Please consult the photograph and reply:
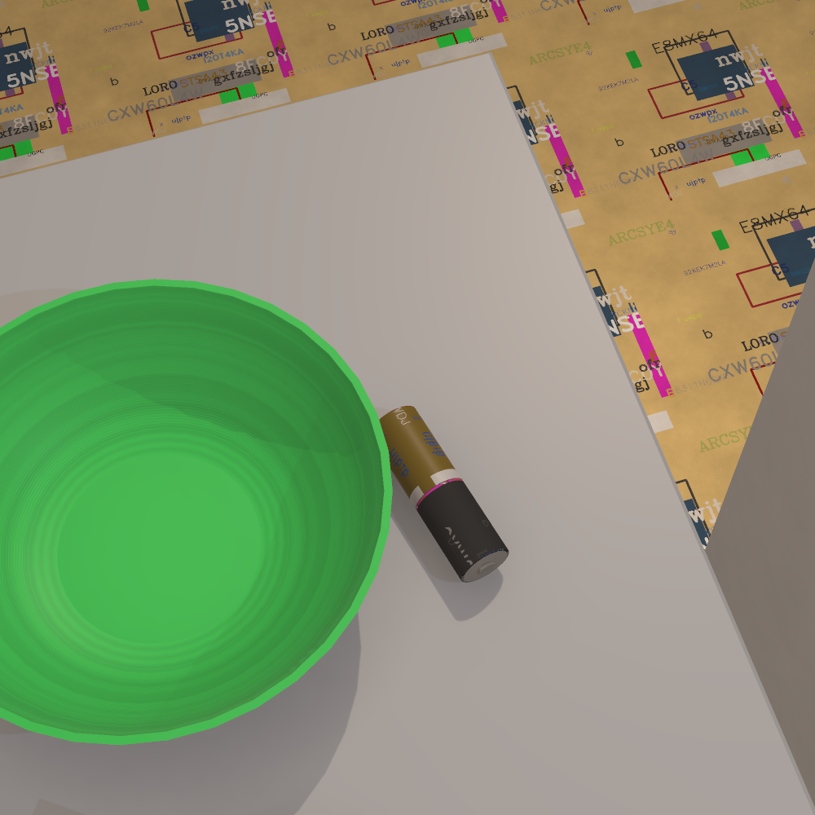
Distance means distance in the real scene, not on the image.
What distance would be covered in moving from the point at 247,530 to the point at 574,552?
0.410 feet

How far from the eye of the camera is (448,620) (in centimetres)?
60.0

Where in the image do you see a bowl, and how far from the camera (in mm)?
[176, 508], 619 mm

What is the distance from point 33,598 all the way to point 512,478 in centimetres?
18.8

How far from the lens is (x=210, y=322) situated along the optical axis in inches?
24.28

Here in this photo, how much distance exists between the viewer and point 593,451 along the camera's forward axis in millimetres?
631

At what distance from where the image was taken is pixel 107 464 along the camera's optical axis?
0.628 metres

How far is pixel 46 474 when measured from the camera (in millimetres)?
621

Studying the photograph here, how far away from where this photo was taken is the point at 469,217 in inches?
26.90

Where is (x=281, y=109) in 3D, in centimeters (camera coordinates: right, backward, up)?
(-5.6, -71.2, 13.2)

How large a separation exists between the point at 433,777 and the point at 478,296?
201 mm

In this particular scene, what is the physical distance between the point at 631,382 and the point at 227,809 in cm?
23.0

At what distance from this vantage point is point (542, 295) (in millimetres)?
665

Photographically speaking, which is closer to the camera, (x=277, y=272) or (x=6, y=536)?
(x=6, y=536)

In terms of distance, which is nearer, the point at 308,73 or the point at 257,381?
the point at 257,381

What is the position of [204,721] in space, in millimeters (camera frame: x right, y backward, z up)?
(-67, -531, -104)

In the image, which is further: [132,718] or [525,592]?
[525,592]

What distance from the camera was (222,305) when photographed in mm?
611
